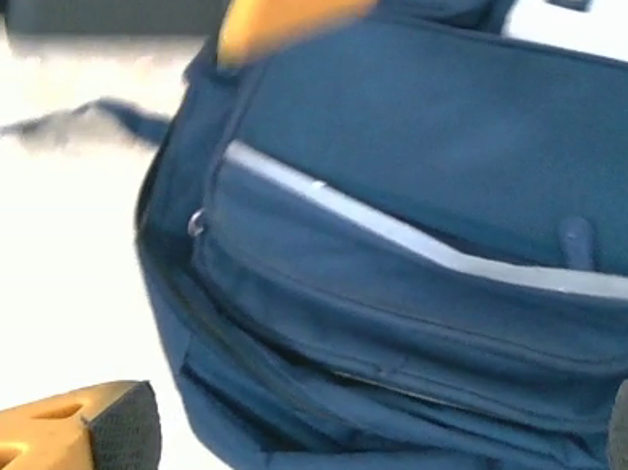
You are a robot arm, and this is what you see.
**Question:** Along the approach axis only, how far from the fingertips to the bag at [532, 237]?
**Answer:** 6.1 in.

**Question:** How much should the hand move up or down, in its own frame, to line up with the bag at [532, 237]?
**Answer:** Down by 2.4 in.

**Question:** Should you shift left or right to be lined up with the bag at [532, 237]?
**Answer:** Right.

